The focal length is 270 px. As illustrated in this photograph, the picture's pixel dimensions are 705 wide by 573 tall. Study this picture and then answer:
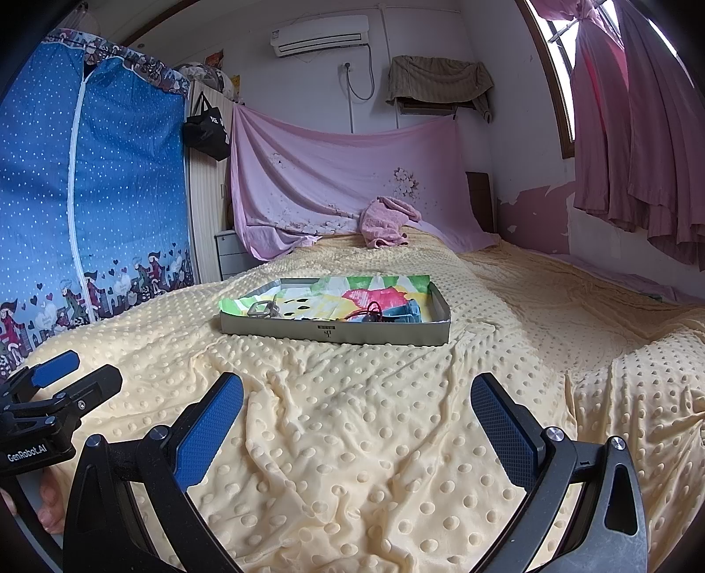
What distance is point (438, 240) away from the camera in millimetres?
1382

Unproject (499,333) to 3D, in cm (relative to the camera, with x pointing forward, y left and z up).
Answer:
(35.2, -21.1, -5.2)

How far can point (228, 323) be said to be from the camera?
1.262 feet

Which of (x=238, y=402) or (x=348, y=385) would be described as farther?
(x=348, y=385)

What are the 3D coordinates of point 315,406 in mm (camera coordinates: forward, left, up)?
(243, 37, -104)

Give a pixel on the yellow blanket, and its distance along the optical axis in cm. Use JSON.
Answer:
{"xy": [352, 418], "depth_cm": 21.4}

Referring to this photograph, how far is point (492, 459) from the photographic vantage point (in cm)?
16.3

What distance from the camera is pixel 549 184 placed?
3.407 ft

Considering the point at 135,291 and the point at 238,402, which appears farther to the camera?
the point at 135,291

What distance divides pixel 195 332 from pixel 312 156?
1708 millimetres

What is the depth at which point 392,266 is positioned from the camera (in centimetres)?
87.1

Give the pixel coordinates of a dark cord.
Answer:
[372, 310]

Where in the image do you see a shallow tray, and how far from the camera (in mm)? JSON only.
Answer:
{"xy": [335, 333], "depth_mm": 355}

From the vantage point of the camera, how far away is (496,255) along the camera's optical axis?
48.73 inches

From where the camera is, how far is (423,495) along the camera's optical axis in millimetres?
146

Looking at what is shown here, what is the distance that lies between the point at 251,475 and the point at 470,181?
2040 mm

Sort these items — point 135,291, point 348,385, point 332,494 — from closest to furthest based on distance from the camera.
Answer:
point 332,494 < point 348,385 < point 135,291

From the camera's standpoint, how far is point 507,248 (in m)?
1.34

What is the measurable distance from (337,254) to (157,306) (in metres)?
0.80

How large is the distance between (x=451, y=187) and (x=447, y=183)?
0.152ft
